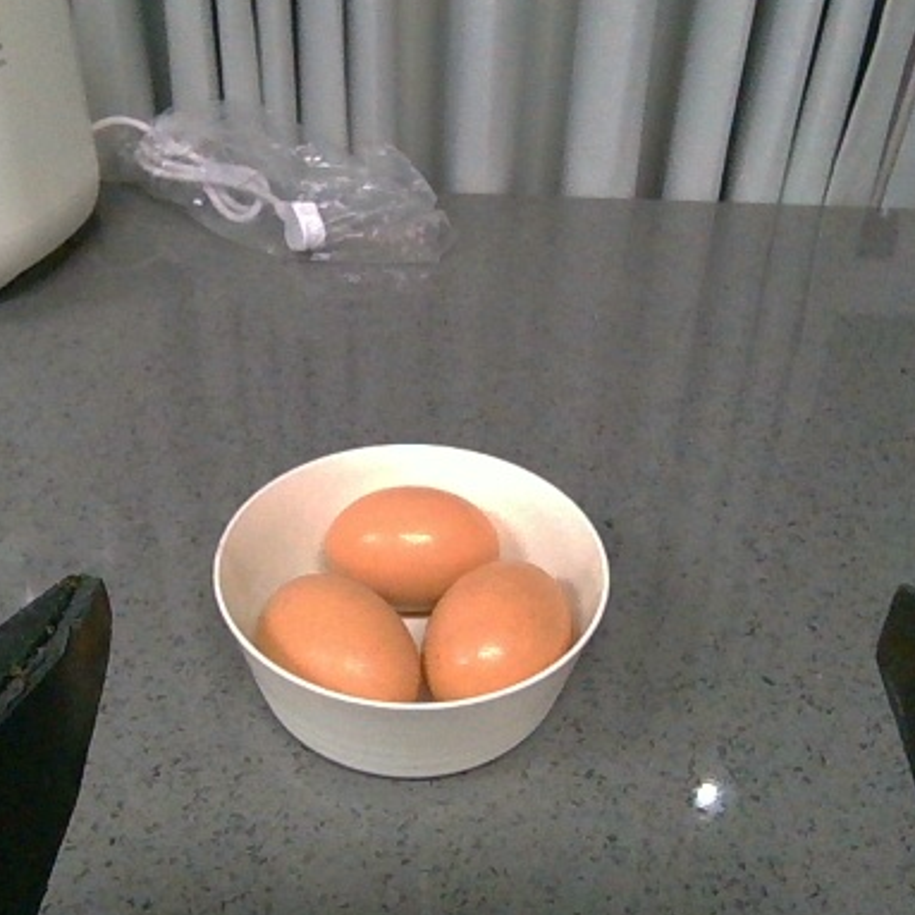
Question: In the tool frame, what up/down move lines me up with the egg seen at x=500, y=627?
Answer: The TCP, moving up or down in gripper coordinates to center on the egg seen at x=500, y=627, needs to go 11.9 cm down.

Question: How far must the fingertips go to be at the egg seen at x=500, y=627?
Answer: 17.2 cm in a straight line.

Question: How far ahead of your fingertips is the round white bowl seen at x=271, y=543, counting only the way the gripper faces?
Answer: Roughly 17.5 cm.

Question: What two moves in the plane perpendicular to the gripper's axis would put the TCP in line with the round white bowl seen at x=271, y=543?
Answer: Move 5.2 cm to the left and 13.1 cm down.

